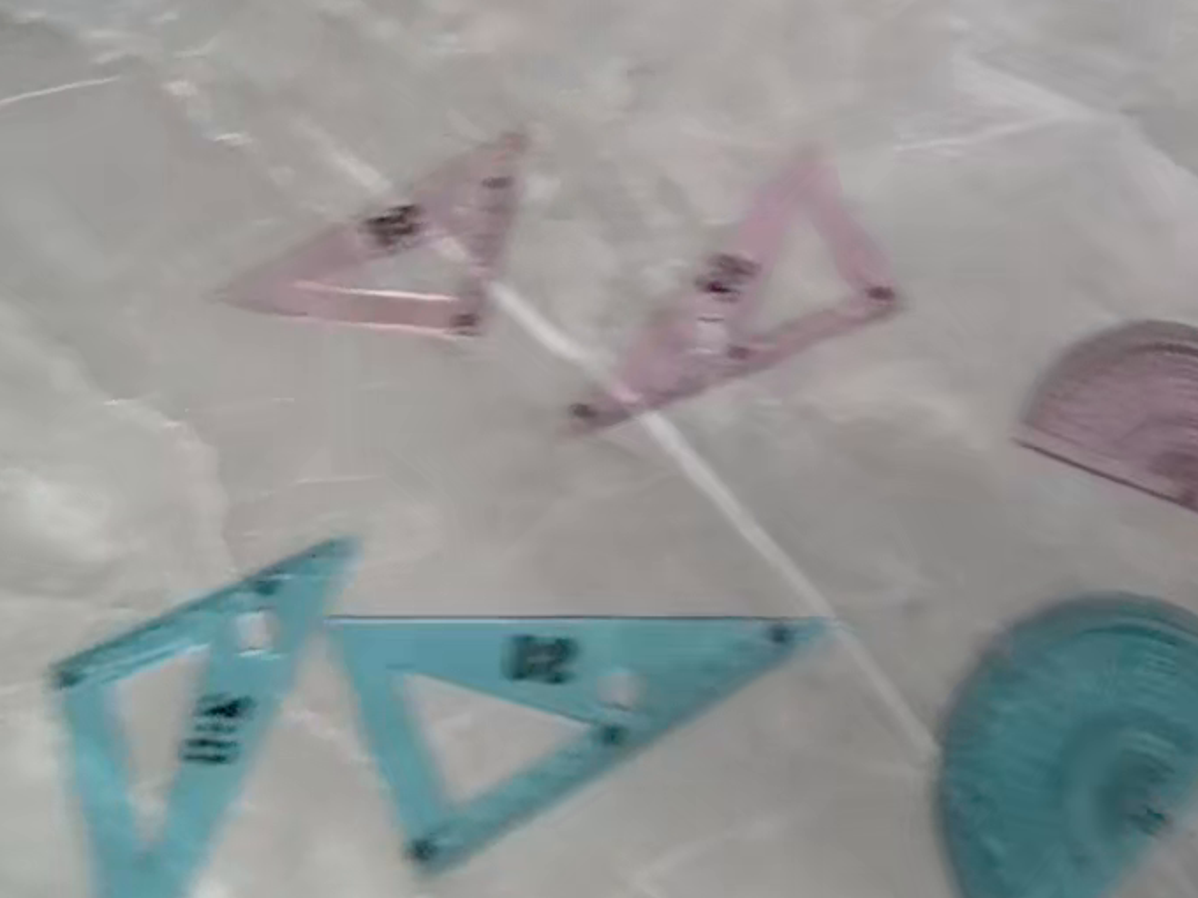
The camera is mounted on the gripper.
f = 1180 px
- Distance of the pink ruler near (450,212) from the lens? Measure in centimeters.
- 37.5 centimeters
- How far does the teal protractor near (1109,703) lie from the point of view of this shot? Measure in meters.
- 0.302 meters
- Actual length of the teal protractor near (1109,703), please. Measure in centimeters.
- 9.1 centimeters
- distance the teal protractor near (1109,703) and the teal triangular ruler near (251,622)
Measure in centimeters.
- 22.0 centimeters
